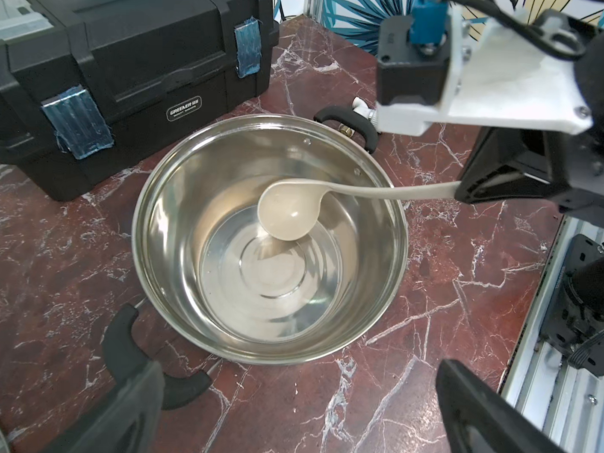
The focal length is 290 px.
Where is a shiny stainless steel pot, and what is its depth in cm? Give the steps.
Location: (164, 238)
Edge pixels: (132, 239), (407, 239)
Apparent span = 407 - 132 = 275 px
True span ≈ 25.3 cm
Depth = focal length × true span / apparent span = 290 × 25.3 / 275 = 26.7 cm
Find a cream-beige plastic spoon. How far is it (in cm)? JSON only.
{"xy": [284, 214], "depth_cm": 37.0}
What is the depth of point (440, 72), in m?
0.13
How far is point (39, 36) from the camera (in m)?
0.28
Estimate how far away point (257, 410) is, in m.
0.29
